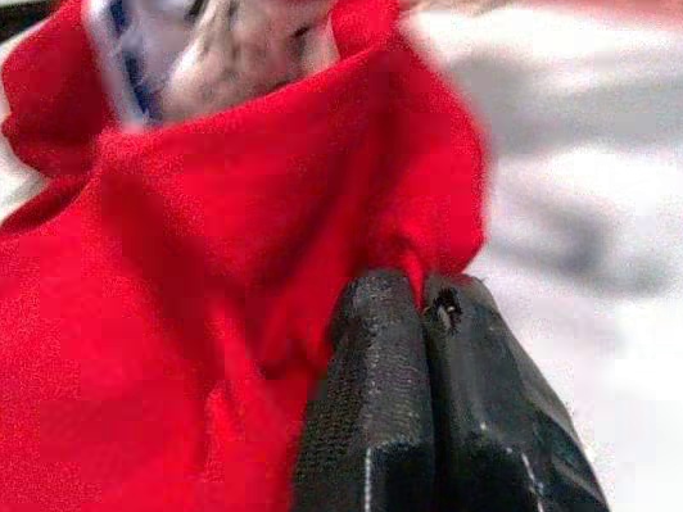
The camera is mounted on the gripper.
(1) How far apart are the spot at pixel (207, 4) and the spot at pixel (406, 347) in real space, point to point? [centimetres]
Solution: Approx. 19.5 cm.
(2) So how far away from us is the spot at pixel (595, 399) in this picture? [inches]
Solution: Approx. 5.8 in.
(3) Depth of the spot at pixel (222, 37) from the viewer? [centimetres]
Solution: Approx. 20.4 cm.
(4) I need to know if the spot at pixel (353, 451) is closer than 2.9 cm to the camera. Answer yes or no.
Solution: No.
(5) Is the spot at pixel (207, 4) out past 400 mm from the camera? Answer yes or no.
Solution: No.
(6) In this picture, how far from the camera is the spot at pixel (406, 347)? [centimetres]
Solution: Approx. 6.5 cm.
